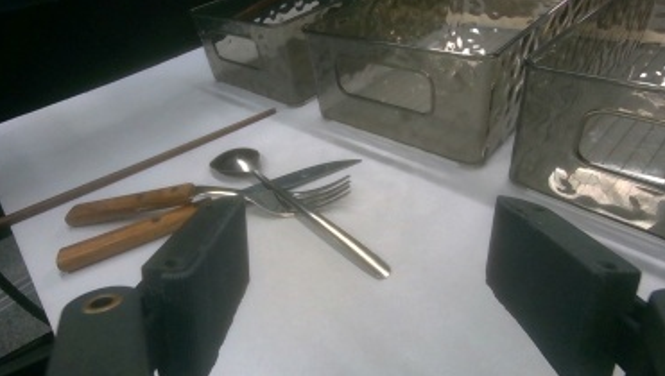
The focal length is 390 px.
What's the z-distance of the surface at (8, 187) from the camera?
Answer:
12.9 in
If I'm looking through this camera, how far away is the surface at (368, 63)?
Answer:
10.6 in
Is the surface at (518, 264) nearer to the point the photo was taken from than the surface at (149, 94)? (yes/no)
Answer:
Yes
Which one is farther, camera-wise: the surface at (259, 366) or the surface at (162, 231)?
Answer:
The surface at (162, 231)
